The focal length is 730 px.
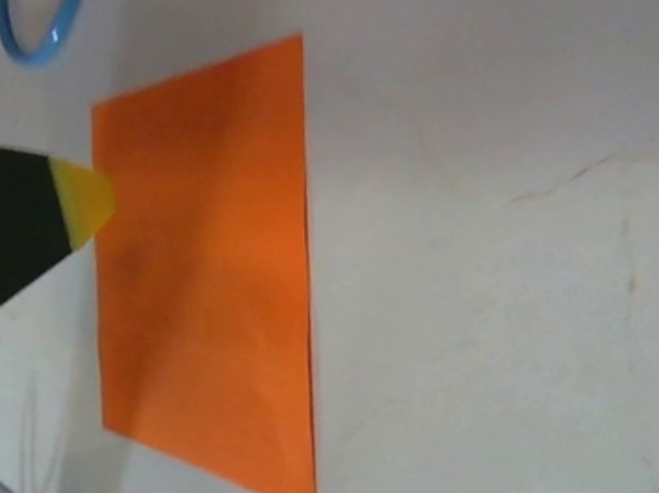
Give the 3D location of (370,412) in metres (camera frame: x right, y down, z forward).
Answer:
(0.015, 0.062, 0.273)

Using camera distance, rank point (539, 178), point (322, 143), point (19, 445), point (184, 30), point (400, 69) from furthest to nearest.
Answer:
point (19, 445)
point (184, 30)
point (322, 143)
point (400, 69)
point (539, 178)

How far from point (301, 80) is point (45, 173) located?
0.347ft

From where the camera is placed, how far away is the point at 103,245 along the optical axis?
0.432 metres

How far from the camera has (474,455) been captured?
23.9 centimetres

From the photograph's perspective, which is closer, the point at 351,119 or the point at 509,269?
the point at 509,269

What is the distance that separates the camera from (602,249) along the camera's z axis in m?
0.204

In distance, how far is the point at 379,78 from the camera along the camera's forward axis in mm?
264

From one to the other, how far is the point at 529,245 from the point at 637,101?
52 millimetres

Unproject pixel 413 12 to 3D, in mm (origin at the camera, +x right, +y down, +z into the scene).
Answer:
(29, -81, 250)

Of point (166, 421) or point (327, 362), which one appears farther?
point (166, 421)

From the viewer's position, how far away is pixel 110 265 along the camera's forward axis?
0.427m

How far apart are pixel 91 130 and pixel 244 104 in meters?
0.156

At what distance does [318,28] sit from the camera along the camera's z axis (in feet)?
0.939

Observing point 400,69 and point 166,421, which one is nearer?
point 400,69

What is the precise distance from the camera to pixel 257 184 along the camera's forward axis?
0.320 m

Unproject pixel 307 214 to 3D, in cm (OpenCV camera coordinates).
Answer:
(-0.9, -1.3, 29.6)

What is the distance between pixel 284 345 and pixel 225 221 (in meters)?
0.067

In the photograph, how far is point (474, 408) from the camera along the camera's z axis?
23.8 centimetres

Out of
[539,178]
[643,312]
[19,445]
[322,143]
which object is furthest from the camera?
[19,445]

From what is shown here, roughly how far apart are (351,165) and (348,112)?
21 mm

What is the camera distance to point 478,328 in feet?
0.774

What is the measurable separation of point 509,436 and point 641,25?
12.7cm
